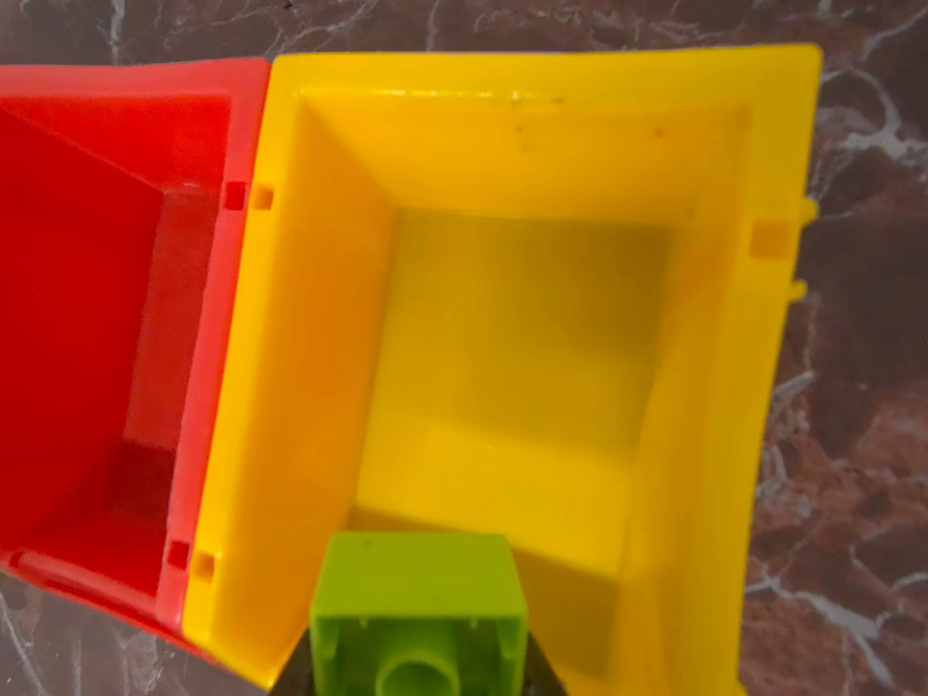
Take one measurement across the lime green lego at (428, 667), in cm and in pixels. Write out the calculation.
Actual span: about 3.0 cm
Edge pixels: (313, 667), (523, 667)
Span in pixels = 523 - 313 = 210 px
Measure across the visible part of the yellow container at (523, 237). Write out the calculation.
Actual span: about 11.8 cm
Edge pixels: (228, 357), (762, 427)
Span in pixels = sqrt((762 - 228)^2 + (427 - 357)^2) = 539 px
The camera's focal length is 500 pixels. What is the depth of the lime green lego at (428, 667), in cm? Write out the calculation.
Distance = focal length * actual span / span in pixels = 500 * 3.0 / 210 = 7.1 cm
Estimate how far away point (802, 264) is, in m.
0.16
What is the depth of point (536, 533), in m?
0.17
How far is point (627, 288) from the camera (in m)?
0.17
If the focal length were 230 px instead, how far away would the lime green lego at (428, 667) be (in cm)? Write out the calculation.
Distance = focal length * actual span / span in pixels = 230 * 3.0 / 210 = 3.3 cm
